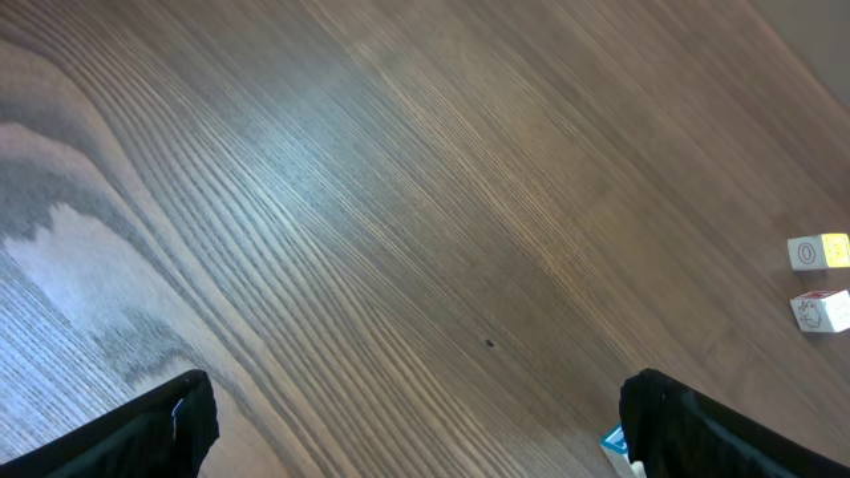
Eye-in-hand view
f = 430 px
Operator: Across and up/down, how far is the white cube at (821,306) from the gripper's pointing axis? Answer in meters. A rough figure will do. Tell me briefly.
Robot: You'd move 0.34 m to the right and 0.14 m down.
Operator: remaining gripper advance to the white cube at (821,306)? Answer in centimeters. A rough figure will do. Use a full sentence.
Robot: Projected onto the approach axis, the distance from the fingertips to the white cube at (821,306) comes to 23 cm.
